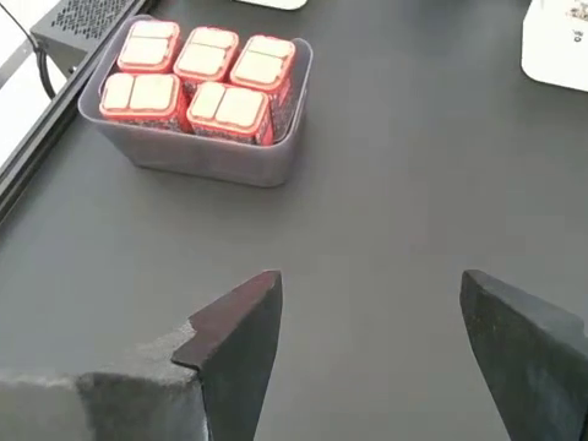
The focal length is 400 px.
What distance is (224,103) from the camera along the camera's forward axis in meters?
0.36

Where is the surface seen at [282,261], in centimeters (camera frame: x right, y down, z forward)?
(-1.0, 3.9, 38.5)

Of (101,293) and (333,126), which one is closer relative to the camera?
(101,293)

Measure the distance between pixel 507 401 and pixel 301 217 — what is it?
33.1 cm

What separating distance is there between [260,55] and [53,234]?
0.872 ft

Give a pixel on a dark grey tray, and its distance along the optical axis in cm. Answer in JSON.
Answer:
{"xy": [189, 156], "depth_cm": 38.8}

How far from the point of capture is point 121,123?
1.202ft

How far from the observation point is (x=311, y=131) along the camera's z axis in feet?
1.48

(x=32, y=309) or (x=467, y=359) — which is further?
(x=32, y=309)

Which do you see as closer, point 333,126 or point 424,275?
point 424,275

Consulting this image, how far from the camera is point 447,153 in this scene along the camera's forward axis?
430 mm

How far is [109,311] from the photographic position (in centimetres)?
37.2

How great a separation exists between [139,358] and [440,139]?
0.44m

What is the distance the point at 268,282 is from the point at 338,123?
383 millimetres

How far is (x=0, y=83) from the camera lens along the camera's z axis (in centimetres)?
166.4

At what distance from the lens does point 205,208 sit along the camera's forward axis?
1.359 feet

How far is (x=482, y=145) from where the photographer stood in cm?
43.4

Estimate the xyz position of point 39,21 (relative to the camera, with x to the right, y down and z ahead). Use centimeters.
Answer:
(-57.8, -45.5, 96.6)
